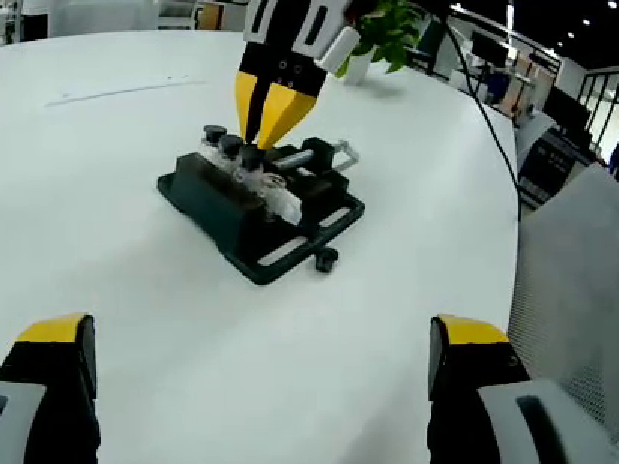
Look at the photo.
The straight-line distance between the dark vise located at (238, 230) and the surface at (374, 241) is 5.3 inches.
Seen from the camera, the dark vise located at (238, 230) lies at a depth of 7.9 inches.
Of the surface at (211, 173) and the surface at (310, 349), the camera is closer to the surface at (310, 349).
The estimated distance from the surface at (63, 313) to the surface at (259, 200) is 5.7 inches.
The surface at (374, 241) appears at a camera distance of 11.3 inches.
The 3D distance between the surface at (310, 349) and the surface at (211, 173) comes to 5.4 inches.
